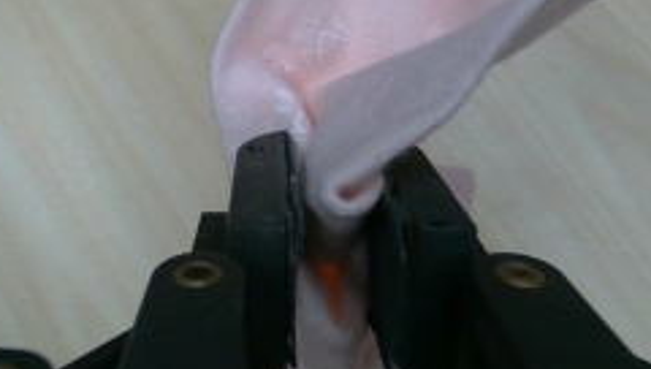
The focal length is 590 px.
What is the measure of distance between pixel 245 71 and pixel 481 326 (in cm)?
6.5

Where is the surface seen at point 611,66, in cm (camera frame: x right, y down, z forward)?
(9.7, -4.1, 20.7)

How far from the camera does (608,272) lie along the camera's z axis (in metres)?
0.199

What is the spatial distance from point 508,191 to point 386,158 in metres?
0.121

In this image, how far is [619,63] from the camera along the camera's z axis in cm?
20.8

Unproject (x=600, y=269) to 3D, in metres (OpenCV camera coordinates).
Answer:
(0.087, 0.027, 0.199)

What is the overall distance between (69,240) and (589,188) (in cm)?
17.4

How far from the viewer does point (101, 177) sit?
19.6 centimetres

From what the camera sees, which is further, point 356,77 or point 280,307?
point 356,77

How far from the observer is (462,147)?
0.202 metres

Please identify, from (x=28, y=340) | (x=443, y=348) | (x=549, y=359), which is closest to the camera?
(x=549, y=359)

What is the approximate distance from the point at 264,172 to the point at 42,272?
137 mm

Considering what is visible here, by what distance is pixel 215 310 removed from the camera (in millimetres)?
65

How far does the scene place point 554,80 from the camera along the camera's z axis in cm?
20.6

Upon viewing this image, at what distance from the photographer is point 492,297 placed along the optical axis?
0.071 meters

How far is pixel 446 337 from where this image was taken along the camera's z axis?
0.267 feet

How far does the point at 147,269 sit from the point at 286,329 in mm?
124

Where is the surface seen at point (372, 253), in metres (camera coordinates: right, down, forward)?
(0.007, 0.011, 0.096)

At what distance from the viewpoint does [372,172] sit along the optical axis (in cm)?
9.3

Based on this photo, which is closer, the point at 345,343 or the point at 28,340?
the point at 345,343

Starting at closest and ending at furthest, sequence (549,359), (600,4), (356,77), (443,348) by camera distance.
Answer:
1. (549,359)
2. (443,348)
3. (356,77)
4. (600,4)

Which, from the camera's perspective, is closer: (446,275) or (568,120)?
(446,275)

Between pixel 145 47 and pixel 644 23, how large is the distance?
174 mm
